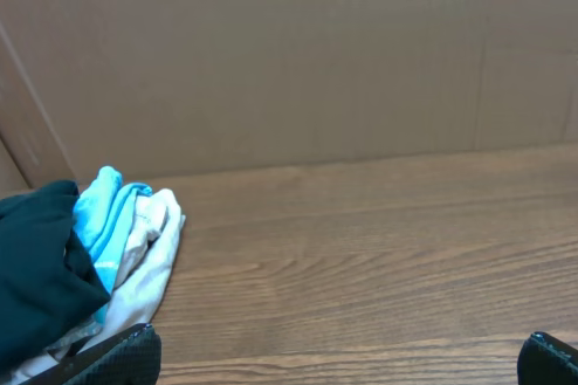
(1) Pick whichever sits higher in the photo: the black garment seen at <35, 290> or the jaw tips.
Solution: In the photo, the black garment seen at <35, 290> appears higher than the jaw tips.
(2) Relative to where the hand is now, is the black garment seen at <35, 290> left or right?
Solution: The answer is left.
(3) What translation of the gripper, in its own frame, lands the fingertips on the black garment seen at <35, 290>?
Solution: It's 19.5 cm left, 7.8 cm down and 12.1 cm forward.
